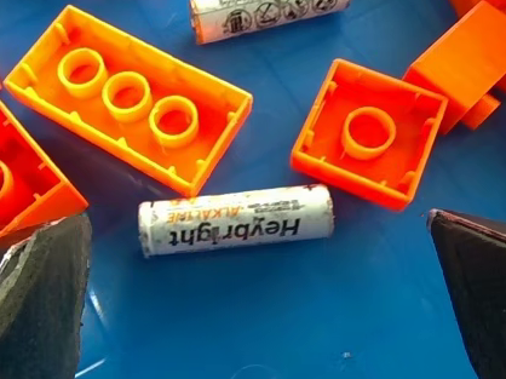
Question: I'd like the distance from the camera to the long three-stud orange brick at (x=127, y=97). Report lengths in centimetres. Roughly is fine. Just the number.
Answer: 13

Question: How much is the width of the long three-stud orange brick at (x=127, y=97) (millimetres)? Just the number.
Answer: 31

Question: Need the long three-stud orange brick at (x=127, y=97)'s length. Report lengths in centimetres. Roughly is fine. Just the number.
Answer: 6

